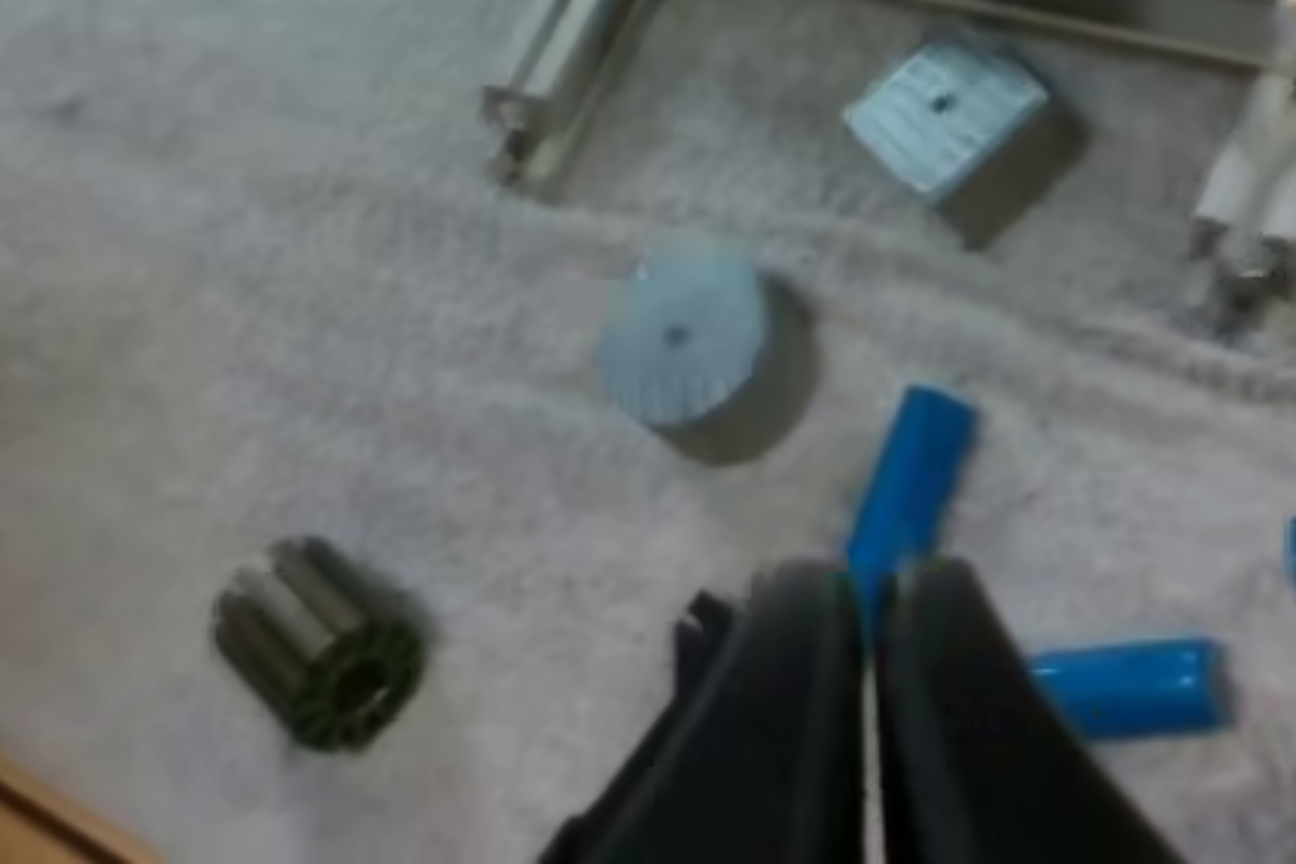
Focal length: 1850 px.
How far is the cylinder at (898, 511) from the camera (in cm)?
42.9
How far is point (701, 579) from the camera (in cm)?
46.0
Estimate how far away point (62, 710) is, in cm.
54.1
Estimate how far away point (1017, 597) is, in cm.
41.8
